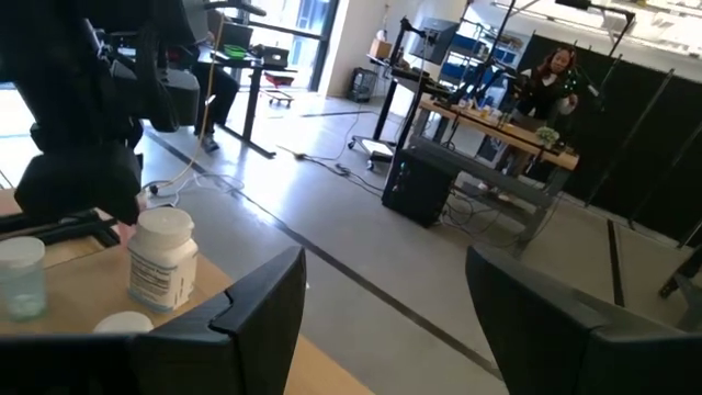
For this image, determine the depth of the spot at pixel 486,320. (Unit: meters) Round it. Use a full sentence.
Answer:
The range from the camera to the spot at pixel 486,320 is 0.1 m.
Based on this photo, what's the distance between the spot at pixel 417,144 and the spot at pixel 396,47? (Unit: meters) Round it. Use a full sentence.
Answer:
The vector from the spot at pixel 417,144 to the spot at pixel 396,47 has a length of 1.0 m.
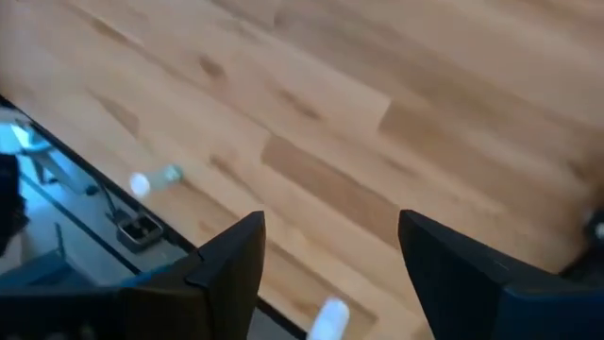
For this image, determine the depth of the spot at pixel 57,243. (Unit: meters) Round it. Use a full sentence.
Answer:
The range from the camera to the spot at pixel 57,243 is 2.3 m.
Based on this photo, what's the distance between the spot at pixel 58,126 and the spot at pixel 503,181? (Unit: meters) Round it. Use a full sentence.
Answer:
The vector from the spot at pixel 58,126 to the spot at pixel 503,181 has a length of 0.6 m.
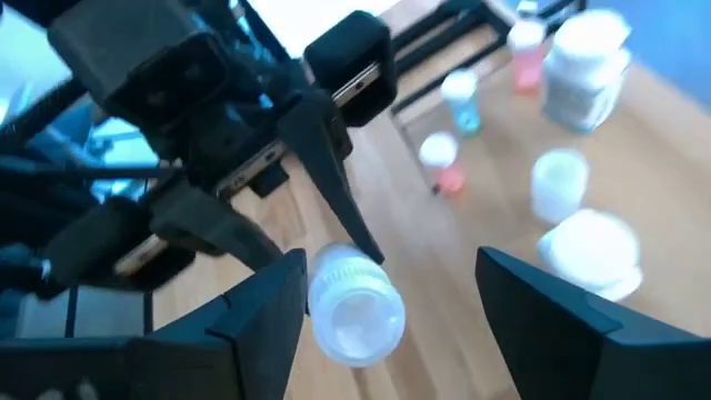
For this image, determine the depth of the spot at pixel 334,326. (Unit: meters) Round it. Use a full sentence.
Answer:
The range from the camera to the spot at pixel 334,326 is 0.1 m.
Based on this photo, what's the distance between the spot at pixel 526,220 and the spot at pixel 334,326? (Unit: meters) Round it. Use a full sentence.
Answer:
The vector from the spot at pixel 526,220 to the spot at pixel 334,326 has a length of 0.2 m.
